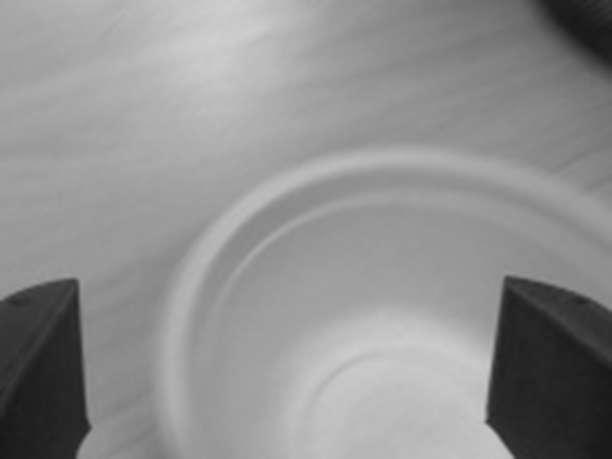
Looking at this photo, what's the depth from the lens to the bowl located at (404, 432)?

approximately 0.189 m

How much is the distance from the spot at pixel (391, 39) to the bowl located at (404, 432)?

approximately 0.182 m

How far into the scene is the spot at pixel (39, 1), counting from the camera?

approximately 0.291 m

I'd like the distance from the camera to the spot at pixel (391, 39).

approximately 0.309 m

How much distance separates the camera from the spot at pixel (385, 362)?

approximately 0.201 m

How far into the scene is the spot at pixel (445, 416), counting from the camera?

approximately 0.193 m

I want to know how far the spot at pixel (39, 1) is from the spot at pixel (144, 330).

approximately 0.174 m

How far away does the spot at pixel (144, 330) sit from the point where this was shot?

approximately 0.195 m

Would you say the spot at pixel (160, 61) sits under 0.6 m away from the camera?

yes

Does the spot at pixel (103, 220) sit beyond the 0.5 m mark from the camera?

no

